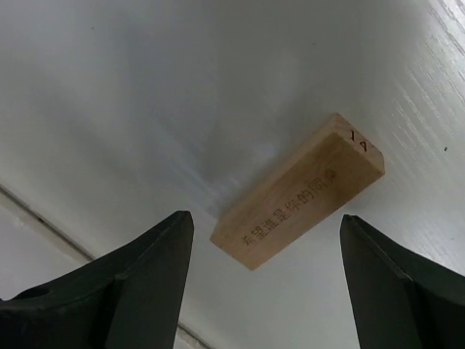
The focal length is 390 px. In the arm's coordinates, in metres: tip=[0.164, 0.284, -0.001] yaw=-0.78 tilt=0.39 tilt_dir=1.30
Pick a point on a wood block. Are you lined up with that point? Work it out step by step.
Wood block: pixel (297, 191)
Going straight down, the gripper lands at: (264, 218)
Offset right in the image ≈ 0.013 m
Offset up in the image ≈ 0.014 m
Image right, in the arm's axes = (cos(yaw), sin(yaw)) = (cos(-0.78), sin(-0.78)) = (0.711, -0.703)
Image up, in the arm's axes = (-sin(yaw), cos(yaw)) = (0.703, 0.711)
Move = offset right * image right + offset up * image up = 0.013 * (0.711, -0.703) + 0.014 * (0.703, 0.711) = (0.019, 0.001) m
Goal = tip + move = (0.164, 0.284) + (0.019, 0.001) = (0.183, 0.285) m
Length of the move = sqrt(0.019^2 + 0.001^2) = 0.019 m
Lined up (within 0.02 m)? 0.019 < 0.02, so yes
